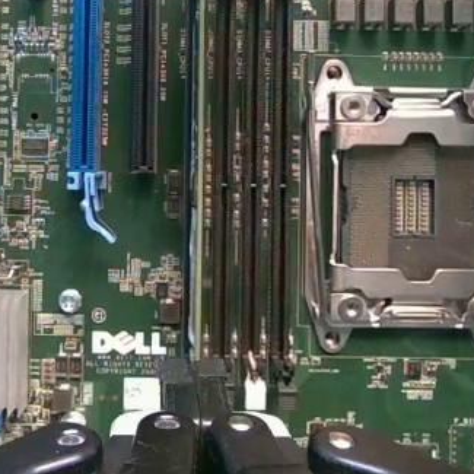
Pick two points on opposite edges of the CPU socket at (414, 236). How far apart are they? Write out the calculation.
Actual size ≈ 8.4 cm
Edges: (414, 89), (414, 327)
Size in the image = 327 - 89 = 238 px
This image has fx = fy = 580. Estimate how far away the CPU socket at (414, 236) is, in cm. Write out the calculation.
Depth = focal length * actual size / size in the image = 580 * 8.4 / 238 = 20.5 cm
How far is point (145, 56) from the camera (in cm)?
20.2
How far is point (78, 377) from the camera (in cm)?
20.5
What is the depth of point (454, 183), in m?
0.203
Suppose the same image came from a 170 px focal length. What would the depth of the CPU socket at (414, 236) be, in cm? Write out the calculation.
Depth = focal length * actual size / size in the image = 170 * 8.4 / 238 = 6.0 cm
